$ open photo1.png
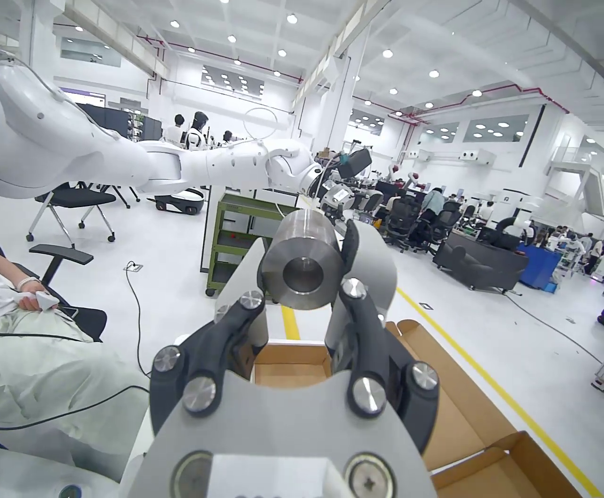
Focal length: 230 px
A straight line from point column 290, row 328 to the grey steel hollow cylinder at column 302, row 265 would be 1.54 meters long.
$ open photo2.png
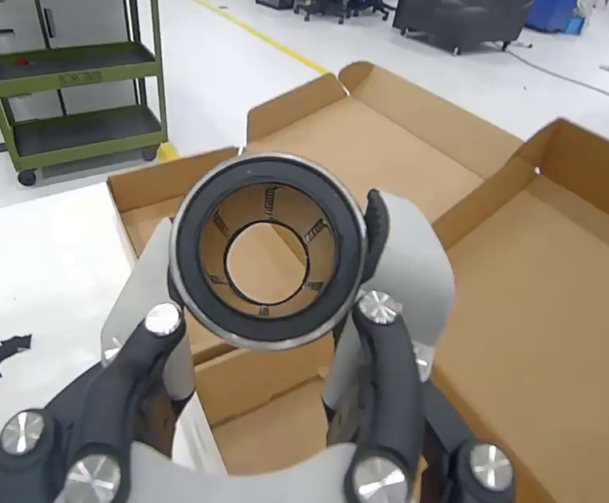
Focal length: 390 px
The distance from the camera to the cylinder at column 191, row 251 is 0.10 meters.
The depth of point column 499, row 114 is 2.25 meters.
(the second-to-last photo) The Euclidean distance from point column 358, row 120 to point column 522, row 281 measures 4.96 meters.
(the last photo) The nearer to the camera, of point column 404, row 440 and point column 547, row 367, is point column 404, row 440.
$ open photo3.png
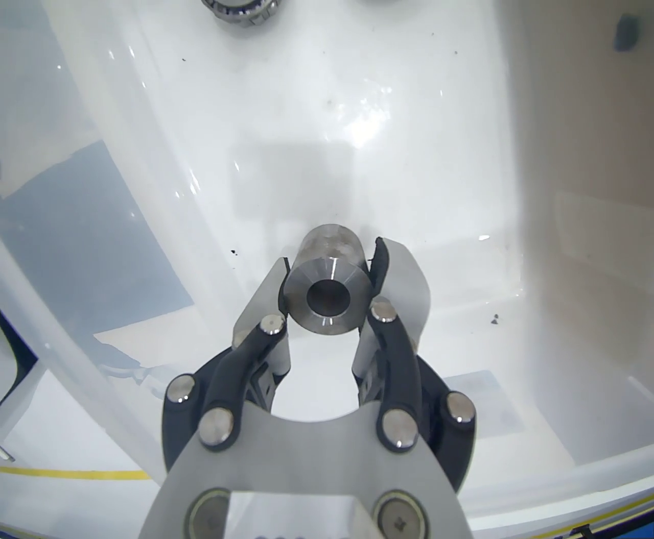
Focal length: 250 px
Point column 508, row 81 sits 0.10 meters from the camera.
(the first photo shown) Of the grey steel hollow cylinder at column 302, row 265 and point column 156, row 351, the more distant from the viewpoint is point column 156, row 351.
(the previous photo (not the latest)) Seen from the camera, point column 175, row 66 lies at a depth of 2.27 meters.
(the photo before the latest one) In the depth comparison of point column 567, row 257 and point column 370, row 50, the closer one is point column 567, row 257.
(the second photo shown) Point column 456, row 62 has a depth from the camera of 2.78 meters.
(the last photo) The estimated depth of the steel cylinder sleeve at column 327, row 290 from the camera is 0.10 meters.
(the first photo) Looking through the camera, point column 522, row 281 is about 3.08 meters away.
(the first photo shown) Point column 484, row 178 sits 4.70 meters from the camera.
